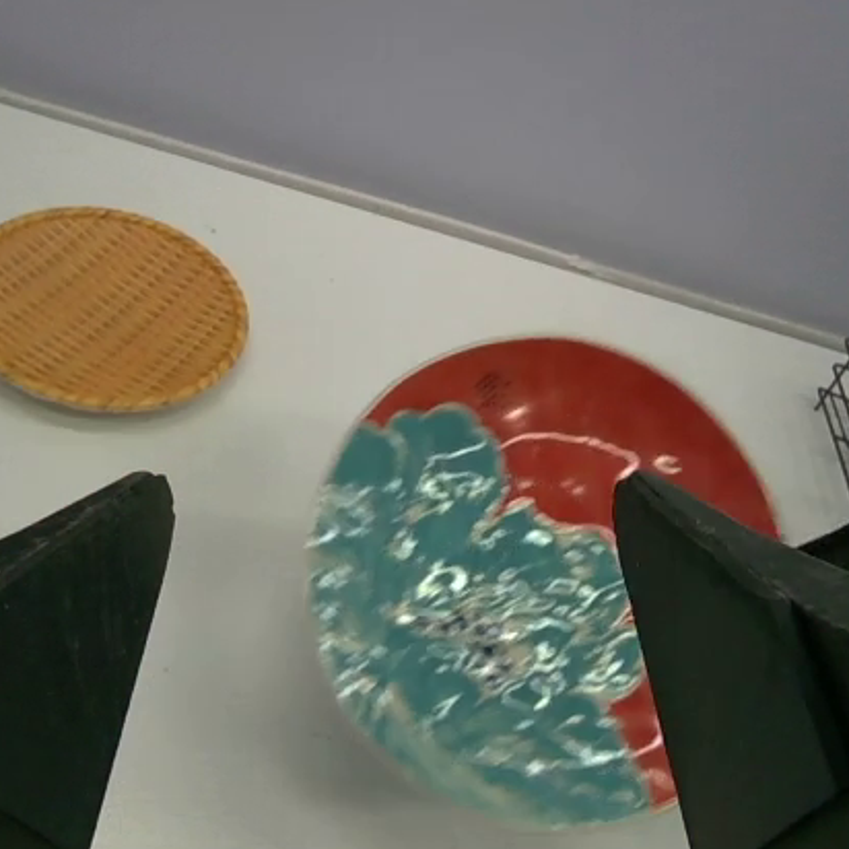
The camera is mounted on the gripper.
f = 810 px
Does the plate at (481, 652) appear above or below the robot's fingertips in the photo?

The plate at (481, 652) appears below the robot's fingertips in the photo.

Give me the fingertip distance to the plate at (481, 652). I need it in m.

It's 0.216 metres.

